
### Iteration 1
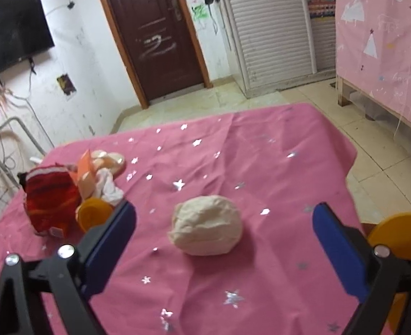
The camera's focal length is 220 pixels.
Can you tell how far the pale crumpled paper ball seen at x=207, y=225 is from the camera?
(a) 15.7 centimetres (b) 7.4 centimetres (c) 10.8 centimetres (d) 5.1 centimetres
a

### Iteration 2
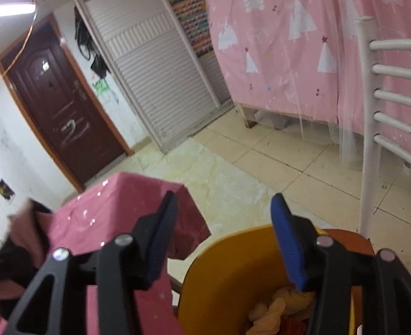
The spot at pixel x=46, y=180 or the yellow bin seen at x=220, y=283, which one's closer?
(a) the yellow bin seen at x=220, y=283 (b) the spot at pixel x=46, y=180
a

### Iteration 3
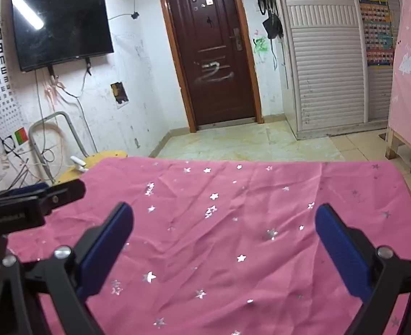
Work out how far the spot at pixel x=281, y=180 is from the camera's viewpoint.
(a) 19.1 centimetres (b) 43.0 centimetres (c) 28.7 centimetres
c
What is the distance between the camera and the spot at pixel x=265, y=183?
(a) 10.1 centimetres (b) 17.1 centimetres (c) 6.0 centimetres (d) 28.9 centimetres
d
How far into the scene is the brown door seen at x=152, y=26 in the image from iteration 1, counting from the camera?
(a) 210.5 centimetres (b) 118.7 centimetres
a
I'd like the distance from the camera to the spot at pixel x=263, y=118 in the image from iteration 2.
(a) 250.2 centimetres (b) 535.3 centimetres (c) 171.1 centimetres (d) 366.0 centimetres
c
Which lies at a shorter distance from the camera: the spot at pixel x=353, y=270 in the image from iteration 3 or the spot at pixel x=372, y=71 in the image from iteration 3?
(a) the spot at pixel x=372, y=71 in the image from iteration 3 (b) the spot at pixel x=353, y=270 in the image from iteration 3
b
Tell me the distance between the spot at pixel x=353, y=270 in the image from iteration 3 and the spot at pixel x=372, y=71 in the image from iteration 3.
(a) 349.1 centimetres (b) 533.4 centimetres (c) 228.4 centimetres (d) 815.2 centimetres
c
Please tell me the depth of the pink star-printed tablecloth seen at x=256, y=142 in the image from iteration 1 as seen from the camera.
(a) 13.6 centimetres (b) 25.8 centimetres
b
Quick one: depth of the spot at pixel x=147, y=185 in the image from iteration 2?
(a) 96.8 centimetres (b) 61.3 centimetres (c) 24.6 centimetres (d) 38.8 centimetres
d
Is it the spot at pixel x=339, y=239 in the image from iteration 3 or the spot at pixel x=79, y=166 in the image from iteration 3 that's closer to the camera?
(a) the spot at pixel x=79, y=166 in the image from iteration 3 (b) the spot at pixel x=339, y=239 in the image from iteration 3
b
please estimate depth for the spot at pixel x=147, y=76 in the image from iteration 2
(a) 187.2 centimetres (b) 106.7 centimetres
a
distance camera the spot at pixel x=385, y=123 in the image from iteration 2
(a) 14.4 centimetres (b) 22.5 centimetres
b
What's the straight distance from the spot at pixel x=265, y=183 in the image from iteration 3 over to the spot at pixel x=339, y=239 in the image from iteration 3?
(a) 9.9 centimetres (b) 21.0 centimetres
b
